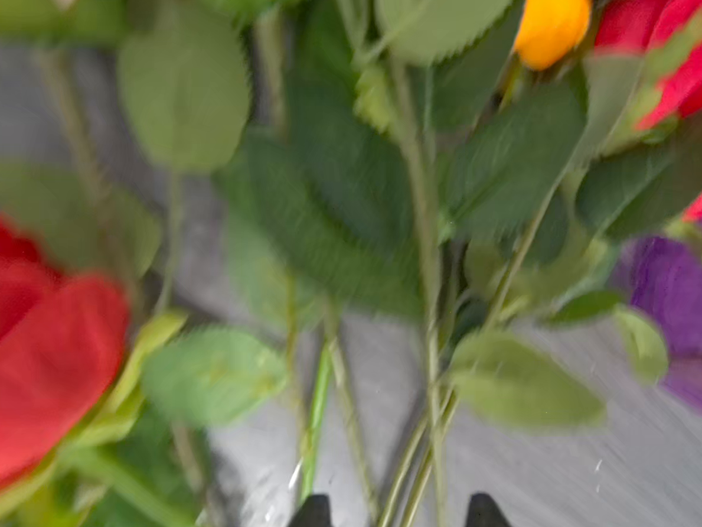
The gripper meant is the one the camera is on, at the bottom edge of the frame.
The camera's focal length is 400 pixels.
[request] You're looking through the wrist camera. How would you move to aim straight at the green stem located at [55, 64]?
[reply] left 93 mm and up 92 mm
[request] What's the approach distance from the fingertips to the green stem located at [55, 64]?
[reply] about 62 mm
